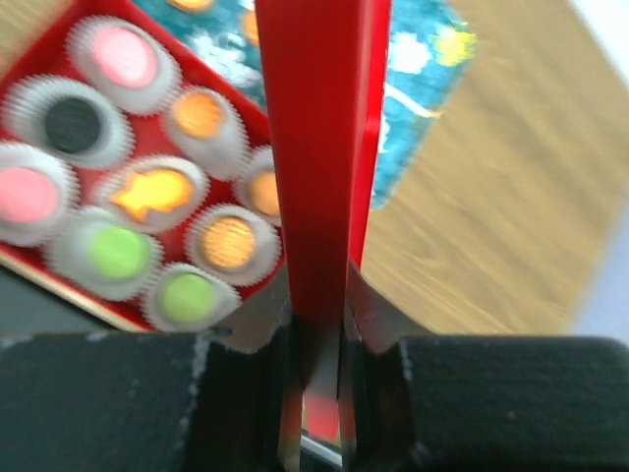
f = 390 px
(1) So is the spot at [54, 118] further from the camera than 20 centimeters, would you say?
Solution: yes
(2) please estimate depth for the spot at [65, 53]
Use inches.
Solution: 10.7 inches
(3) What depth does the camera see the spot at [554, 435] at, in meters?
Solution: 0.031 meters
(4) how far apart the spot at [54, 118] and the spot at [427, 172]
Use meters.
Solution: 0.351 meters
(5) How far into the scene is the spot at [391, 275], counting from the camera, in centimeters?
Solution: 43.2 centimeters
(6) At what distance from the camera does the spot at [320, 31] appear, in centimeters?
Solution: 4.8 centimeters
